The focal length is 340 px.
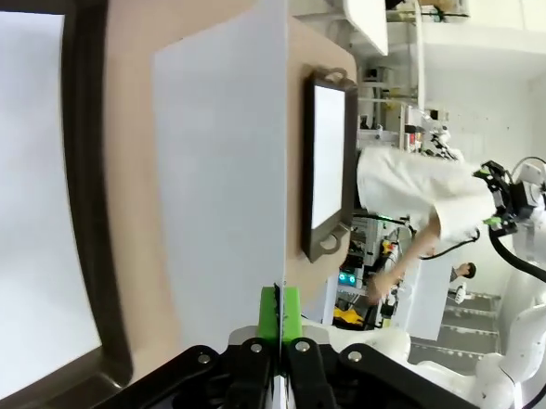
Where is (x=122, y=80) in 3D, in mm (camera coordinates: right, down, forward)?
(-140, -116, 275)

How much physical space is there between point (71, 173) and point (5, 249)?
84 millimetres

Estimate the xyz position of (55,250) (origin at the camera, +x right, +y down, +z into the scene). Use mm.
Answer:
(-178, 38, 232)

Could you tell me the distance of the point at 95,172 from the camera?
0.245 meters

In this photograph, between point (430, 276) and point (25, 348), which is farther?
point (430, 276)

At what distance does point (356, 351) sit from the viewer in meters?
0.106

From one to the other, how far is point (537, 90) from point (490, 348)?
3.895 metres

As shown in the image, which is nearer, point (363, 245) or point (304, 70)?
point (304, 70)

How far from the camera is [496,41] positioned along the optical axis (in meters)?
3.179

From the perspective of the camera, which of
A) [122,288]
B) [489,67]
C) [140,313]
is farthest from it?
[489,67]

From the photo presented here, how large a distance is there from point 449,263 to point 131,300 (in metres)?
2.415

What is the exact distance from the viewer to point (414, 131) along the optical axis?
7.105 ft

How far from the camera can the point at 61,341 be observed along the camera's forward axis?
0.238 metres

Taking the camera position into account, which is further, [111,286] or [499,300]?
[499,300]

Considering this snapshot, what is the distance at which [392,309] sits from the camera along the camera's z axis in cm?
239.9

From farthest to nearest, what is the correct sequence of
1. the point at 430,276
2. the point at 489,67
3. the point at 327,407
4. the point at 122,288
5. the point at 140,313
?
1. the point at 489,67
2. the point at 430,276
3. the point at 140,313
4. the point at 122,288
5. the point at 327,407

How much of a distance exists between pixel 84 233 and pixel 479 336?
222.87 inches

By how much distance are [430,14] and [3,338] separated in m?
4.808

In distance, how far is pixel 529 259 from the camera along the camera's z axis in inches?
24.42

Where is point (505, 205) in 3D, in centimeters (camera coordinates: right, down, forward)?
(45.6, 0.2, 54.6)

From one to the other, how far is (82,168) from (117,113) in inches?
2.57

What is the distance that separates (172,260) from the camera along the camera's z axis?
354 mm

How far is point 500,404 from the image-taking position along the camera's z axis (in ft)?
1.950
